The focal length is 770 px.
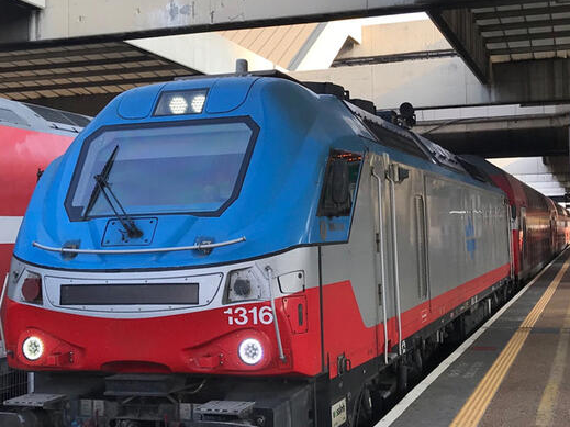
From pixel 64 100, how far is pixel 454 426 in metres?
22.1

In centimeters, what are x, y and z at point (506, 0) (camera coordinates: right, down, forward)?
(353, -339, 1238)

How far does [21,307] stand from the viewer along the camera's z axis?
5.11m

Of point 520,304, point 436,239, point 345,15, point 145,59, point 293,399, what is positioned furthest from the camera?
point 145,59

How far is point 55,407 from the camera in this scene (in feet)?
15.7

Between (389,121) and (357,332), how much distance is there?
10.5 feet

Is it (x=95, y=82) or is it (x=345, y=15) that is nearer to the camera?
(x=345, y=15)

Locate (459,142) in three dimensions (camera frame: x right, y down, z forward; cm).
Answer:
(744, -304, 3297)

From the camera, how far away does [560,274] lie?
2658cm

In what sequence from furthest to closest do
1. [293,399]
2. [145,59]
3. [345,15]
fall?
[145,59] → [345,15] → [293,399]

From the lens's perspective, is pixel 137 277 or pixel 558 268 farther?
pixel 558 268

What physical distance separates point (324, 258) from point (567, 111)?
25.7 metres

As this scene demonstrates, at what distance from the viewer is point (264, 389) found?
4.76m

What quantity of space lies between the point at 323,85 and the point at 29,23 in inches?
399

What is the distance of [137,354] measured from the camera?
188 inches

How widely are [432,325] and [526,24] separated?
1176 cm

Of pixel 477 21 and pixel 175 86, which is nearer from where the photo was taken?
pixel 175 86

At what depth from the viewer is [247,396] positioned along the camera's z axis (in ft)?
15.5

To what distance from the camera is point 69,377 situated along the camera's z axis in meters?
5.16

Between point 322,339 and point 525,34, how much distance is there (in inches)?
614

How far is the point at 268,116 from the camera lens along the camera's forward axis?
17.6 feet

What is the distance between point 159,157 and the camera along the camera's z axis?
5.45 meters

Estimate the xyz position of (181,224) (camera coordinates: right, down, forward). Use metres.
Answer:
(-0.66, 0.07, 4.91)
